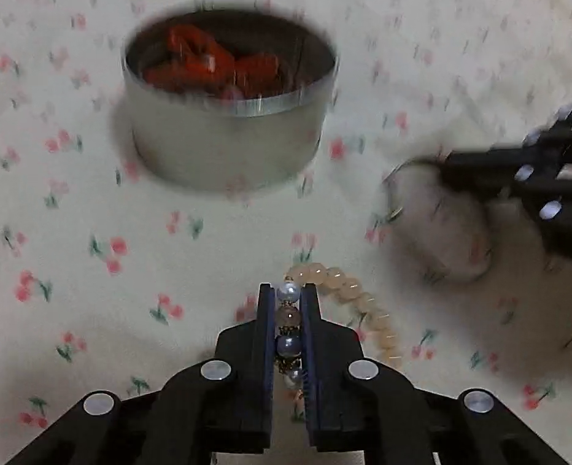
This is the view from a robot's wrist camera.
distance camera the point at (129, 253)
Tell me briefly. Maybe 14.0 centimetres.
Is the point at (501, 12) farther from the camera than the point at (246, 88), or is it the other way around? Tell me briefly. The point at (501, 12).
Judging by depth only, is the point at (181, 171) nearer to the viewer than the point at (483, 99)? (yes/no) Yes.
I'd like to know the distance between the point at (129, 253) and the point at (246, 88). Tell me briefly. Roughly 9.2 centimetres.
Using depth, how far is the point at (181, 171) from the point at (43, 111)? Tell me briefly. They're about 9.8 centimetres apart.
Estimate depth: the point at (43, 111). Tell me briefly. Roughly 16.9 centimetres from the viewpoint.
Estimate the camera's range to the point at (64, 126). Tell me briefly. Close to 16.6 centimetres.
